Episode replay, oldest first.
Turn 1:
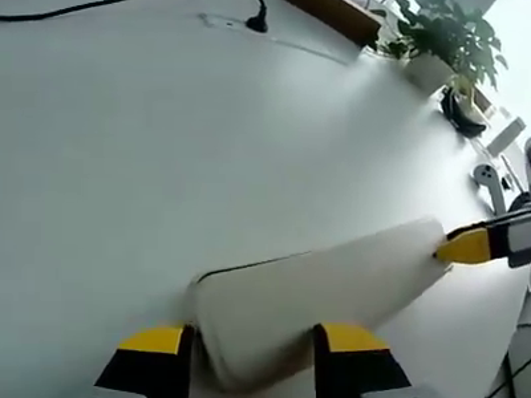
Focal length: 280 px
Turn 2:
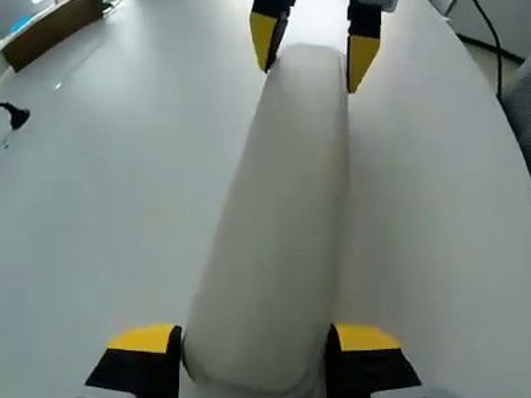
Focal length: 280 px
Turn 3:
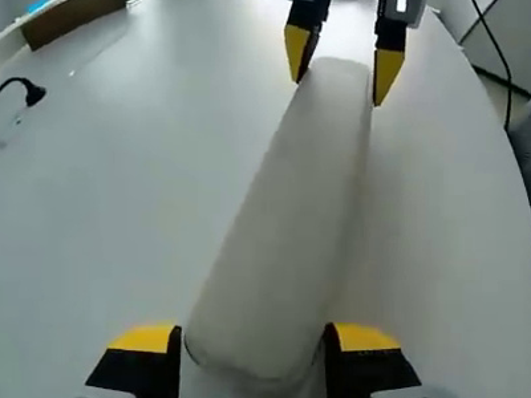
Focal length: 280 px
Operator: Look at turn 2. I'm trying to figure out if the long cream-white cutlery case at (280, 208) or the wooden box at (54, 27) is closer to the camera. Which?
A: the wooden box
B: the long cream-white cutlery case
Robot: B
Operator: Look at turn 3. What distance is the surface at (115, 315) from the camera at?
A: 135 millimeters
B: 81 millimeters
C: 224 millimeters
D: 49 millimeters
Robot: A
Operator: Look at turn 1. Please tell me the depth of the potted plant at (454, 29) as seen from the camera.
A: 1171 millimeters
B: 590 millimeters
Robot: B
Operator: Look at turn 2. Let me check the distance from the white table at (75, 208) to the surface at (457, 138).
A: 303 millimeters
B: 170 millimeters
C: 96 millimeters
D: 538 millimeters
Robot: A
